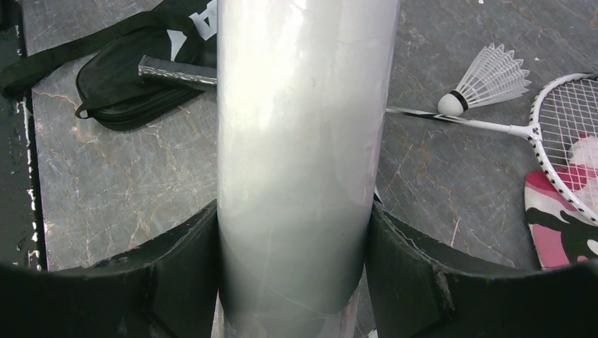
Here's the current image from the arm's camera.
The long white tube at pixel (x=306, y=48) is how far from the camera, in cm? 8.6
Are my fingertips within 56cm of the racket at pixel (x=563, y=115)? yes
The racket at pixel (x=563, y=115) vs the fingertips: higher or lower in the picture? higher
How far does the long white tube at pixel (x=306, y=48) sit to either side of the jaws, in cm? right 0.4
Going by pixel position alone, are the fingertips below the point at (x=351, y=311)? no
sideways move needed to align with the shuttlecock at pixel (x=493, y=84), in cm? right 19.8
